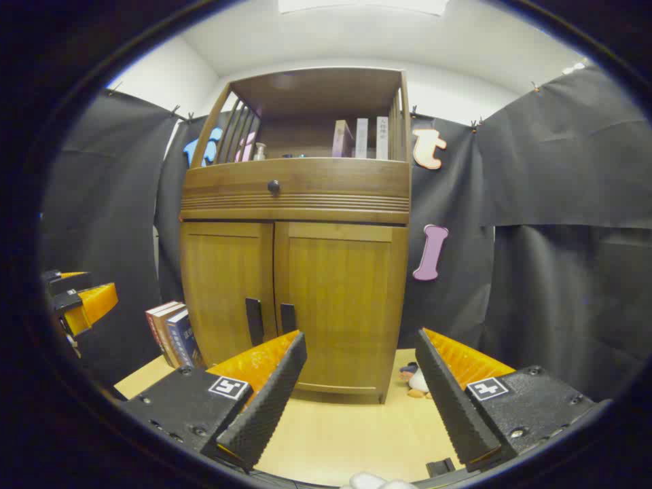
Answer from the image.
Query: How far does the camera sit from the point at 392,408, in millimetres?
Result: 467 millimetres
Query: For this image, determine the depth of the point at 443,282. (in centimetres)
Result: 96.0 centimetres
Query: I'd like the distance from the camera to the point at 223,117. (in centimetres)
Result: 96.0 centimetres
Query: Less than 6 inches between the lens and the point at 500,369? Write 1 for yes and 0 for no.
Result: 1
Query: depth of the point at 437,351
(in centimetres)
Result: 10.1 centimetres
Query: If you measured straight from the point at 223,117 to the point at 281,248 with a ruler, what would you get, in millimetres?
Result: 1112 millimetres
